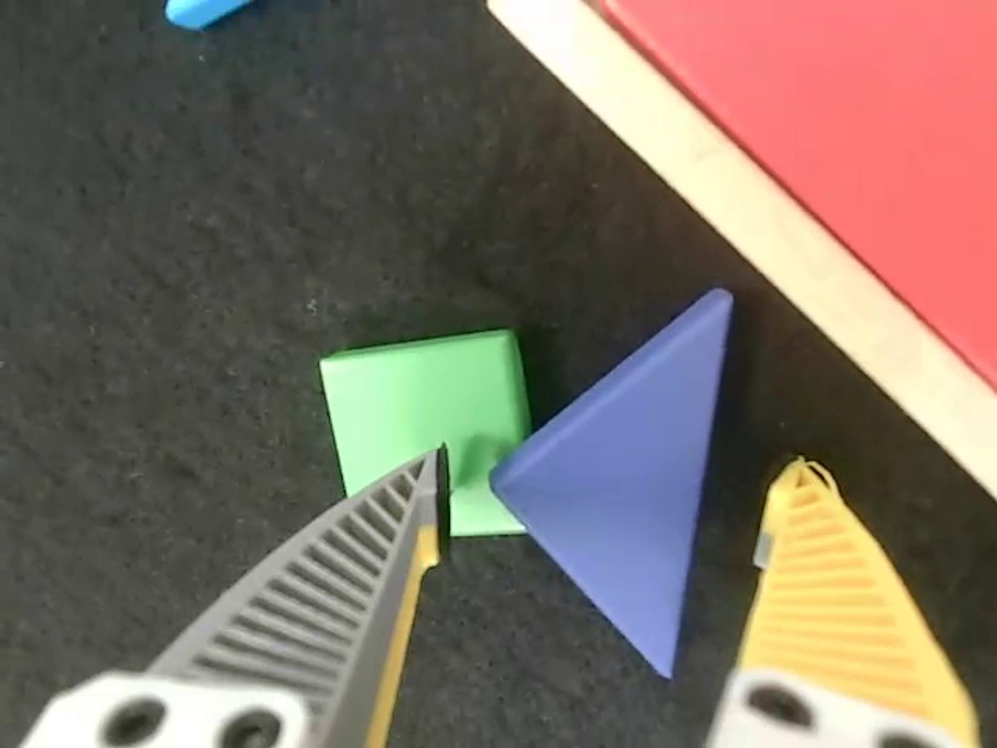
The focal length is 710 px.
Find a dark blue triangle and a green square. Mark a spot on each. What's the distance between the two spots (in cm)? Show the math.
Dark blue triangle: pixel (630, 460), depth ≈ 10.9 cm
Green square: pixel (421, 418), depth ≈ 12.1 cm
Gap in the image plane ≈ 3.4 cm
Depth gap = 12.1 - 10.9 = 1.2 cm
Total distance = sqrt(gap in the image plane^2 + depth gap^2) = sqrt(3.4^2 + 1.2^2) = 3.6 cm
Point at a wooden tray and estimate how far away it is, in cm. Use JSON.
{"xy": [732, 186], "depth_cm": 10.3}
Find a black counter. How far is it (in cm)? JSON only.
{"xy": [189, 234], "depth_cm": 14.0}
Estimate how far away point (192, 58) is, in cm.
13.1
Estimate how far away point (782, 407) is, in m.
0.111
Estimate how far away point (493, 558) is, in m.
0.133
